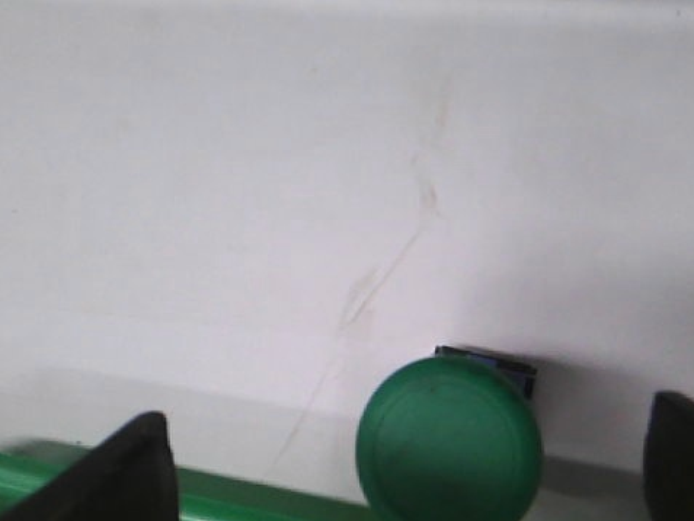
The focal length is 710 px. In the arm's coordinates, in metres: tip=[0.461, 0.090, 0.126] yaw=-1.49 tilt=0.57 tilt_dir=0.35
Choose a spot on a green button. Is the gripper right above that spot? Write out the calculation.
Green button: pixel (447, 441)
Spot straight below the gripper: (448, 444)
Error right in the picture ≈ 0.000 m
Error up in the picture ≈ 0.000 m
Picture right, in the arm's axes = (cos(yaw), sin(yaw)) = (cos(-1.49), sin(-1.49)) = (0.081, -0.997)
Picture up, in the arm's axes = (-sin(yaw), cos(yaw)) = (0.997, 0.081)
Move = error right · picture right + error up · picture up = 0.000 · (0.081, -0.997) + 0.000 · (0.997, 0.081) = (0.000, 0.000) m
New position = tip + move = (0.461, 0.090) + (0.000, 0.000) = (0.461, 0.090) m
Distance to move = √(0.000² + 0.000²) = 0.000 m
Lined up (within 0.02 m)? 0.000 < 0.02, so yes
